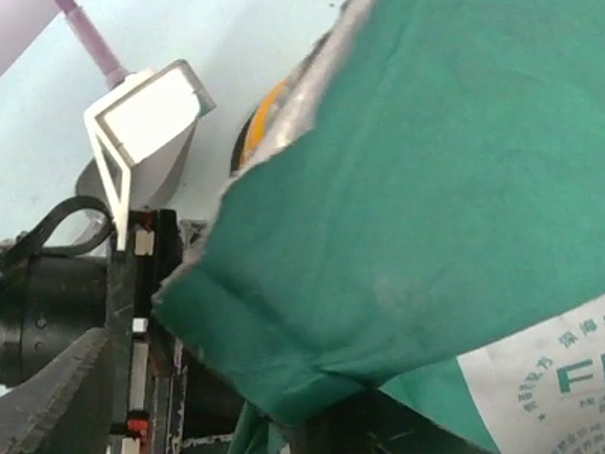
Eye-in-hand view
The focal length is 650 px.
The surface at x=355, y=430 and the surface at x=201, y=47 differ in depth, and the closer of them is the surface at x=355, y=430.
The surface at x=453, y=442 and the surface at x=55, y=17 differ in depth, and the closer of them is the surface at x=453, y=442.
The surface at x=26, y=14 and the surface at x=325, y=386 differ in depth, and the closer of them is the surface at x=325, y=386.
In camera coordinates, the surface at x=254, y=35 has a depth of 0.684 metres.
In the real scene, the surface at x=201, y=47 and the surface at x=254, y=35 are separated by 0.056 metres, point to point.
